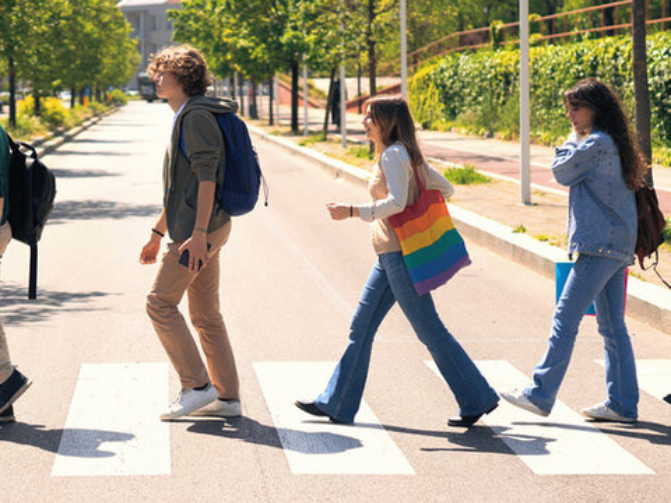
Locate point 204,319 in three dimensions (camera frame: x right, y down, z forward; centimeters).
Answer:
(-61, 32, 625)

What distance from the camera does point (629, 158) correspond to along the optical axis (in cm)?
613

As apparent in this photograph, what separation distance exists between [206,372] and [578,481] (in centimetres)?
191

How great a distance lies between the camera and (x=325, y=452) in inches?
227

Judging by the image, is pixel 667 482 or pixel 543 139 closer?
pixel 667 482

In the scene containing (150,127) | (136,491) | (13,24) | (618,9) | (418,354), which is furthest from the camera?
(150,127)

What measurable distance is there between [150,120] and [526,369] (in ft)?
203

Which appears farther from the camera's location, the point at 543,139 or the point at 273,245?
the point at 543,139

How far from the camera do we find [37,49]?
118 feet

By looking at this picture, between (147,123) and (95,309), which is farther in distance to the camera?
(147,123)

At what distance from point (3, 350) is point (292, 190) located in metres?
16.2

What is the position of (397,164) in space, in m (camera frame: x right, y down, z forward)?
(0.27, -0.39, 5.95)

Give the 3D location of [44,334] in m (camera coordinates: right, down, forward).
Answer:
(-1.92, 0.55, 8.73)

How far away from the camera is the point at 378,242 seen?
611 cm

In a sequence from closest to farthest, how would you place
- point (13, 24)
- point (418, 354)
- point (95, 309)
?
point (418, 354)
point (95, 309)
point (13, 24)

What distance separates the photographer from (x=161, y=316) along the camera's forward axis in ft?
20.0

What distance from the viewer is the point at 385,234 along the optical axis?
6088 mm

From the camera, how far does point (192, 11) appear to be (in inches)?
2285

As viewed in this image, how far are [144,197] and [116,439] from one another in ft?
50.2

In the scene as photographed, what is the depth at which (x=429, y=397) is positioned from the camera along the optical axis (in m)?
6.93

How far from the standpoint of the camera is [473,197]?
739 inches

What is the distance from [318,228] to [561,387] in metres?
8.96

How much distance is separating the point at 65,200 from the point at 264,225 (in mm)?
4977
